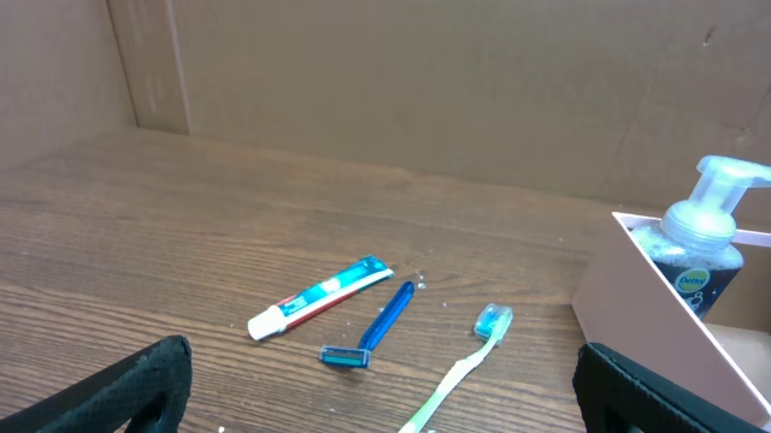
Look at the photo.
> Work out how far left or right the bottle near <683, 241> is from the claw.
21.8 cm right, approximately.
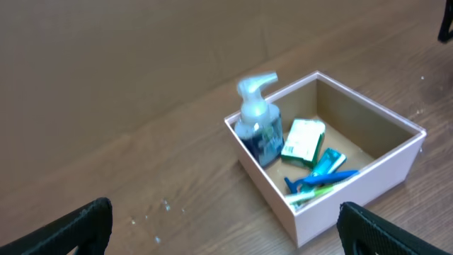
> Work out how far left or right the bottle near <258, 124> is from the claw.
4.5 cm right, approximately.
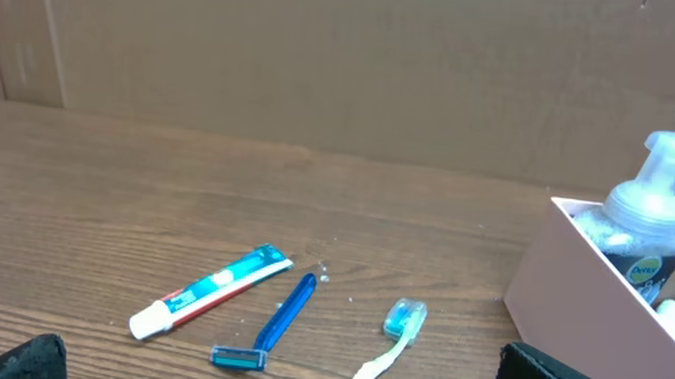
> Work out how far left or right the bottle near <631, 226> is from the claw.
22.1 cm right, approximately.
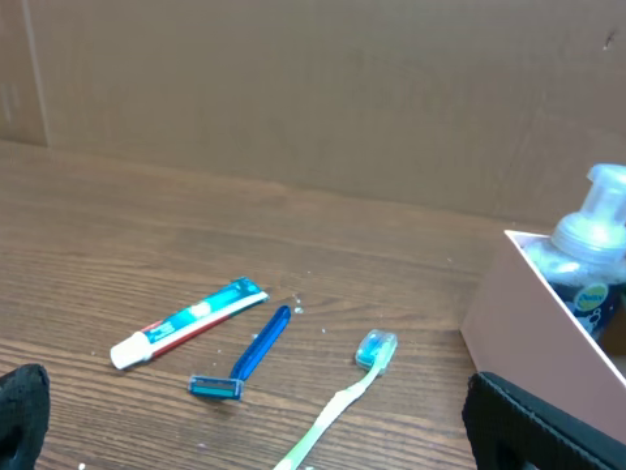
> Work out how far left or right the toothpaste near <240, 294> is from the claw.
1.9 cm left, approximately.
